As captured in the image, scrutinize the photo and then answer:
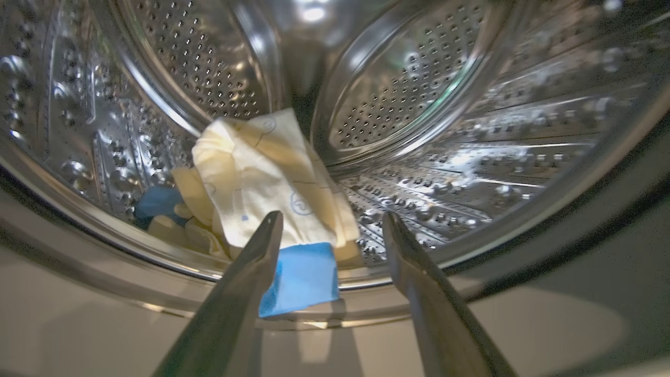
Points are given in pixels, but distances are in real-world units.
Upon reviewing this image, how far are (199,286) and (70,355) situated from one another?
0.228 feet

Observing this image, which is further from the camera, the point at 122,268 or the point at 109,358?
the point at 122,268

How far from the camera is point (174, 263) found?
0.174m

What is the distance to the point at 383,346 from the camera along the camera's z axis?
15.6 cm

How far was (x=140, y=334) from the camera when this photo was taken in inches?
5.63

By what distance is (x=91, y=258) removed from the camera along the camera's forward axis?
0.155m

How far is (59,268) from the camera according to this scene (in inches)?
5.34

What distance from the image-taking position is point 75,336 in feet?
0.401

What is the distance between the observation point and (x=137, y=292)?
159 millimetres

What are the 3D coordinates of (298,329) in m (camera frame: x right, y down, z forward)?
(-0.025, 0.099, 0.173)

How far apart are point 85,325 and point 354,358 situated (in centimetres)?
15.0

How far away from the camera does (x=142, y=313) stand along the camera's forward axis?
0.500 feet

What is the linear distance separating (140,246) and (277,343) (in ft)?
0.380

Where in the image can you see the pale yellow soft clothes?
(261, 173)

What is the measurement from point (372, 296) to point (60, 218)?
20.8 cm

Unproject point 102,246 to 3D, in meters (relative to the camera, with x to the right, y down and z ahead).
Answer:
(-0.154, 0.042, 0.164)
